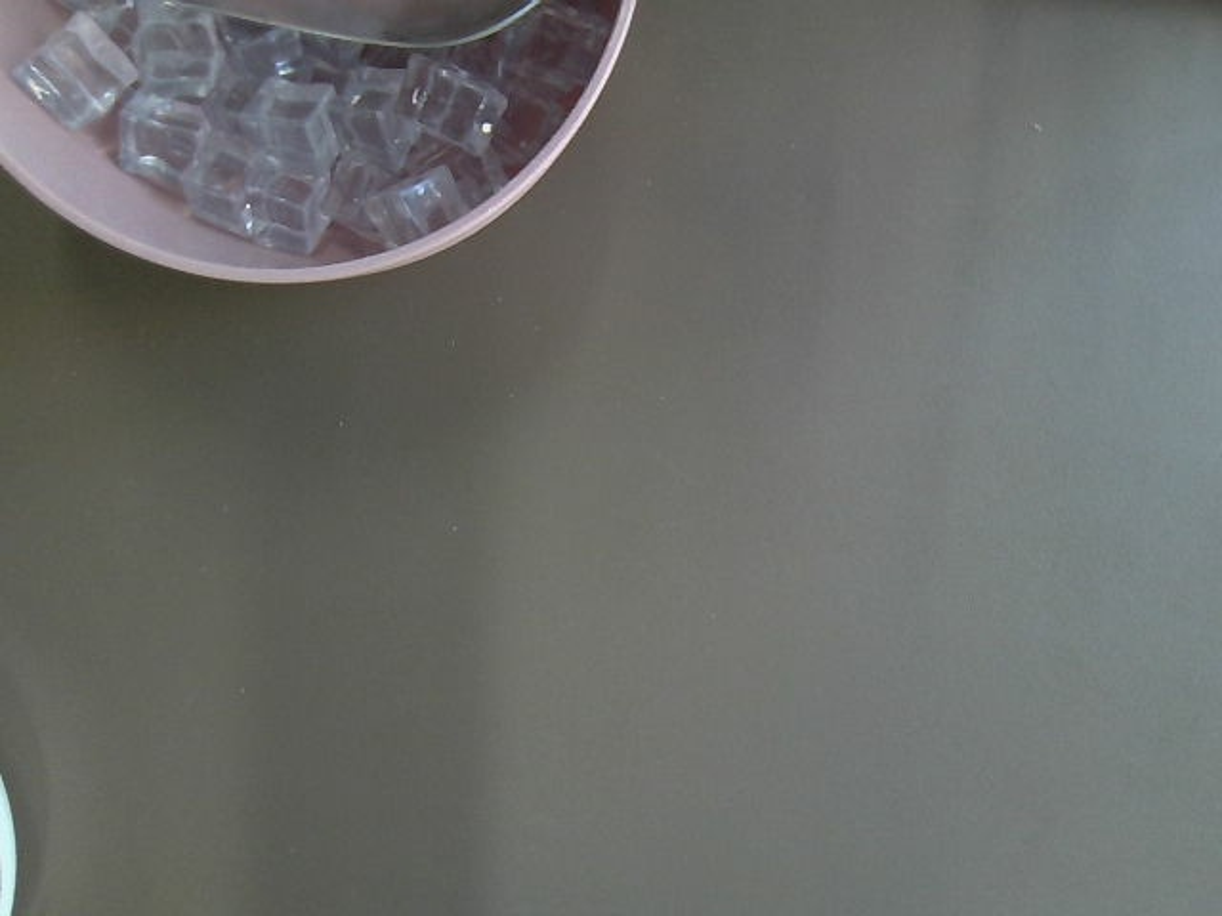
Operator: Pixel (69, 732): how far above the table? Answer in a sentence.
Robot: Pixel (69, 732) is 0.0 cm above the table.
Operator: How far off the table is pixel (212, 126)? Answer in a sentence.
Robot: Measured up from the table, pixel (212, 126) is at 4.7 cm.
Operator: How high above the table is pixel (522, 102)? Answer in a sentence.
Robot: Pixel (522, 102) is 4.7 cm above the table.
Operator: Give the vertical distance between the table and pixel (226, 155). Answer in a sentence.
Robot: Relative to the table, the height of pixel (226, 155) is 4.6 cm.
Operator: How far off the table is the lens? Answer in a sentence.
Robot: The lens's height over the table is 33.5 cm.
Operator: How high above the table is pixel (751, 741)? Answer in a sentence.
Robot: Pixel (751, 741) is 0.0 cm above the table.
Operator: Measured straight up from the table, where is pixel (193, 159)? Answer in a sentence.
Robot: Pixel (193, 159) is 4.5 cm above the table.
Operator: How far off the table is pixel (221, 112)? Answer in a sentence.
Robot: Pixel (221, 112) is 4.8 cm above the table.
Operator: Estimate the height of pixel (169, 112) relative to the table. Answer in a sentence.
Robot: Pixel (169, 112) is 4.6 cm above the table.
